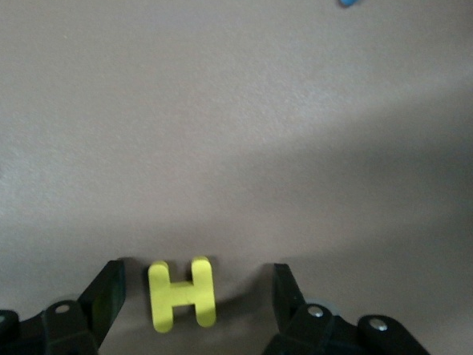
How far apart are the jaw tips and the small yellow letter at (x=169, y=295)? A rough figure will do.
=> 1 inch
